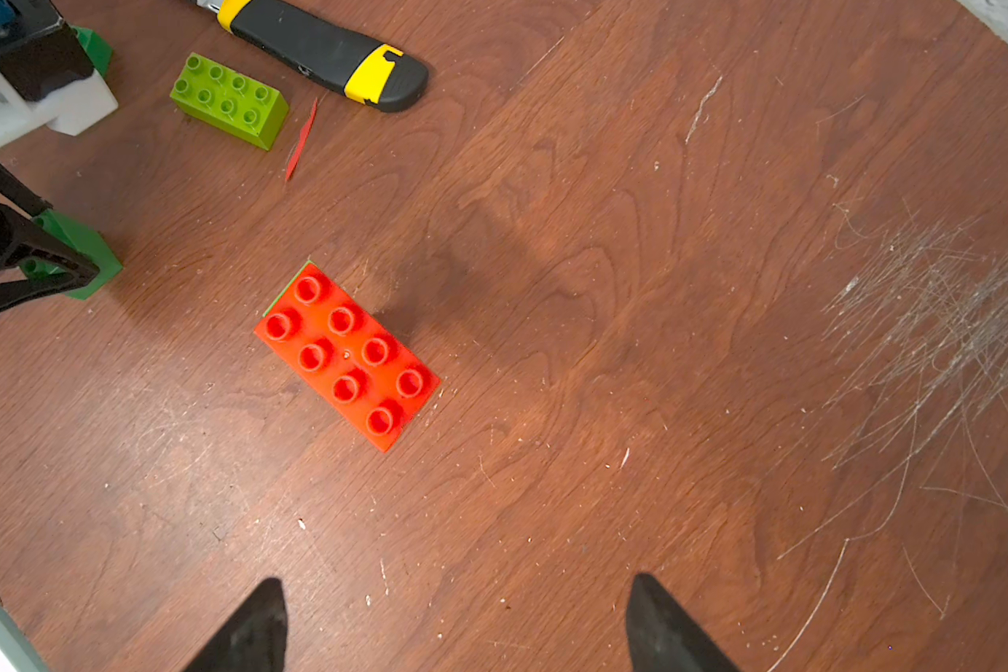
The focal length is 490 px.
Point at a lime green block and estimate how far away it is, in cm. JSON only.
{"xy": [219, 96], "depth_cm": 30.6}
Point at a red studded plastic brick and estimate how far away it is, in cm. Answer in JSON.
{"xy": [321, 333], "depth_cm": 17.5}
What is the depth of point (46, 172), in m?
0.317
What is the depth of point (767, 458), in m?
0.303
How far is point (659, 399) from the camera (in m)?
0.306
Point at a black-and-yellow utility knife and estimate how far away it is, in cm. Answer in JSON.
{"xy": [346, 60], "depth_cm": 31.1}
